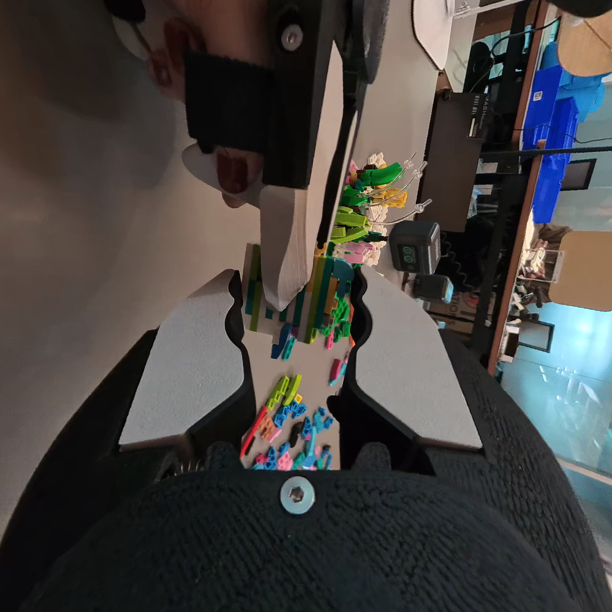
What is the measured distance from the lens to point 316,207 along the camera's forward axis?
10.5 centimetres

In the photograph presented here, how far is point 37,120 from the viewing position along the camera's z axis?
0.111 meters

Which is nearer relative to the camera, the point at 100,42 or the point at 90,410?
the point at 90,410

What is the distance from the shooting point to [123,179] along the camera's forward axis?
14.1cm

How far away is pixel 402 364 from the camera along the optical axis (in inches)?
3.19

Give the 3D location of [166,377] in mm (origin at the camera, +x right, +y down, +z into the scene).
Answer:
(-36, 18, 76)

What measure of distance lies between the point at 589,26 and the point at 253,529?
58.8 cm

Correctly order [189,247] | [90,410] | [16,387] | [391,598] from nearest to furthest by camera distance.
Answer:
1. [391,598]
2. [90,410]
3. [16,387]
4. [189,247]

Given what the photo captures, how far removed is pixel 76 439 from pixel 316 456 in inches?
14.52

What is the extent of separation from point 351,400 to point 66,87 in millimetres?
164

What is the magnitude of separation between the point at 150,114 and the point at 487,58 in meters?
2.465

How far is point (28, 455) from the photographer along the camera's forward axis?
13.7 centimetres

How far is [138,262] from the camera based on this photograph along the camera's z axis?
15.6 centimetres

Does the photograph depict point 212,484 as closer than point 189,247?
Yes

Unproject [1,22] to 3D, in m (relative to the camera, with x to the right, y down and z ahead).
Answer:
(-0.109, -0.101, 0.098)

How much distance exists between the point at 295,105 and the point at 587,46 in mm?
526

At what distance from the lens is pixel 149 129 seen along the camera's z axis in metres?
0.144

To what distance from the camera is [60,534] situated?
5.0 centimetres

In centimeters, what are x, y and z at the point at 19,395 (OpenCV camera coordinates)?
(-12.5, 3.9, 12.9)

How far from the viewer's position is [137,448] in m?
0.062

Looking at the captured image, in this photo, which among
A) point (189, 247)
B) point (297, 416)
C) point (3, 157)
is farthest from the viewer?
point (297, 416)

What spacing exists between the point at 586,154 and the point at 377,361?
13.378 feet

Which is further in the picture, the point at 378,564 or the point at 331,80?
the point at 331,80
